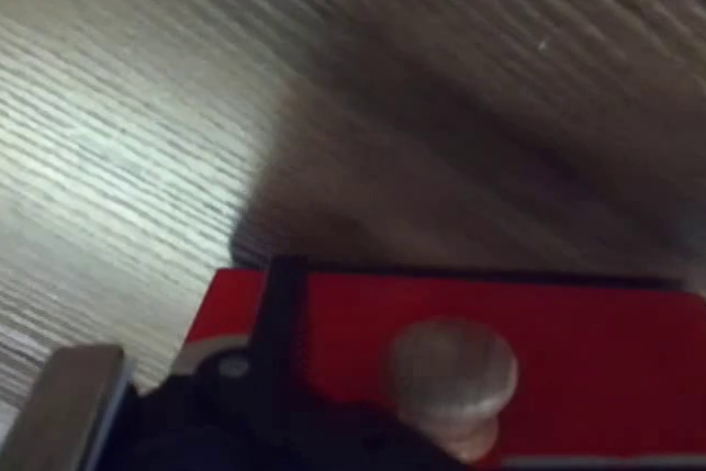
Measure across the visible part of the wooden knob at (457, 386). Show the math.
Physical span: about 2.3 cm
Endpoints: (386, 359), (506, 406)
Span in pixels = sqrt((506 - 386)^2 + (406 - 359)^2) = 129 px
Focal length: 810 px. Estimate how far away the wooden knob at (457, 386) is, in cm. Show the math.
Distance from the camera = focal length * physical span / span in pixels = 810 * 2.3 / 129 = 14.4 cm
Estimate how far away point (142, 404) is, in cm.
11.3
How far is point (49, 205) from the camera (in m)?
0.198
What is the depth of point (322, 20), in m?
0.162
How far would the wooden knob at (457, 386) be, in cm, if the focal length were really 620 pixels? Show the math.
Distance from the camera = focal length * physical span / span in pixels = 620 * 2.3 / 129 = 11.1 cm
